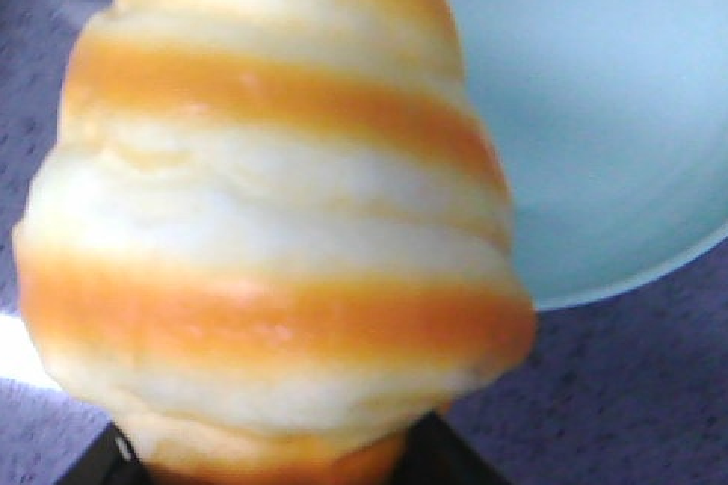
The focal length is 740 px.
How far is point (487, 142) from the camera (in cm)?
10.1
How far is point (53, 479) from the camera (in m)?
0.25
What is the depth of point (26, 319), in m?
0.09
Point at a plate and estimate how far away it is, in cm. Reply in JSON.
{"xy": [603, 27], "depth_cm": 22.9}
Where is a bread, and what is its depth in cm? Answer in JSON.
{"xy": [265, 230], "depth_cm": 8.0}
